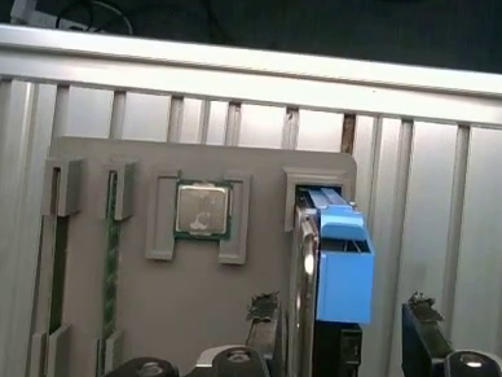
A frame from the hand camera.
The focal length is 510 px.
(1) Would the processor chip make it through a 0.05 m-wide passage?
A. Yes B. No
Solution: A.
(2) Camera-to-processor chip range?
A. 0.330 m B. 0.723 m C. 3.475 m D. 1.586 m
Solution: A.
